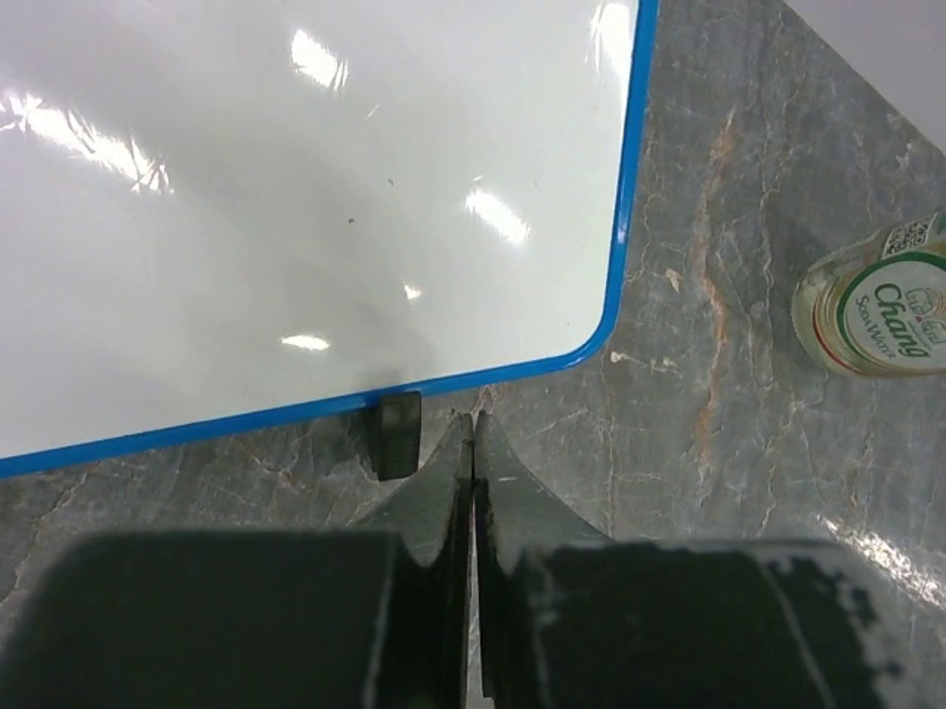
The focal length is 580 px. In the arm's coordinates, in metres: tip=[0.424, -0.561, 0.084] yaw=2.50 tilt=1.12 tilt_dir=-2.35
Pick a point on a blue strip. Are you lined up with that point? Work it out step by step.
Blue strip: pixel (287, 414)
Going straight down, the gripper lands at: (423, 449)
Gap right in the image ≈ -0.047 m
Gap up in the image ≈ 0.008 m
Image right, in the arm's axes = (cos(yaw), sin(yaw)) = (cos(2.50), sin(2.50)) = (-0.801, 0.598)
Image up, in the arm's axes = (-sin(yaw), cos(yaw)) = (-0.598, -0.801)
Move = gap right × image right + gap up × image up = -0.047 × (-0.801, 0.598) + 0.008 × (-0.598, -0.801) = (0.033, -0.035) m
New position = tip + move = (0.424, -0.561) + (0.033, -0.035) = (0.457, -0.596) m
Distance to move = √(0.033² + (-0.035)²) = 0.048 m
Lined up (within 0.02 m)? 0.048 ≥ 0.02, so no
